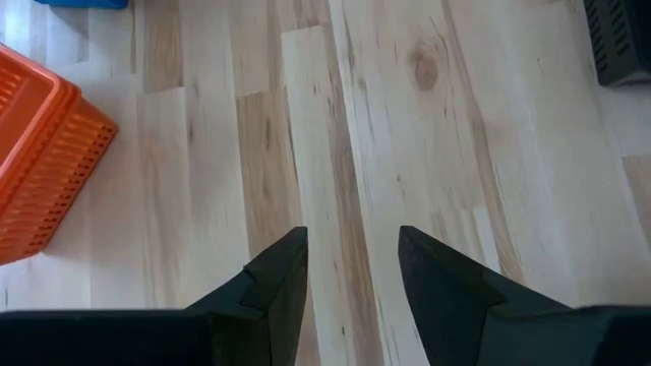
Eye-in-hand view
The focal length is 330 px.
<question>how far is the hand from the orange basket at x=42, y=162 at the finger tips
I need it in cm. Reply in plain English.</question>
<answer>My estimate: 24.7 cm.</answer>
